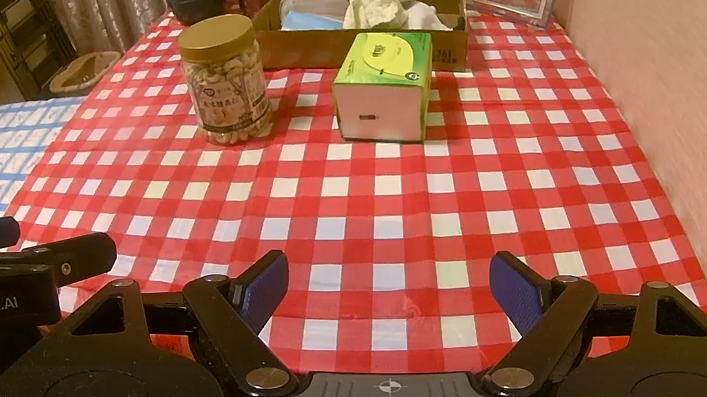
Suppose the image is mirrored across its horizontal midline. Is the cloth near column 528, row 163 then left or right of centre? -> right
If a pan meant to centre the cloth near column 528, row 163 went the wrong way, which edge of the view would the cloth near column 528, row 163 drift toward, left or right? -> right
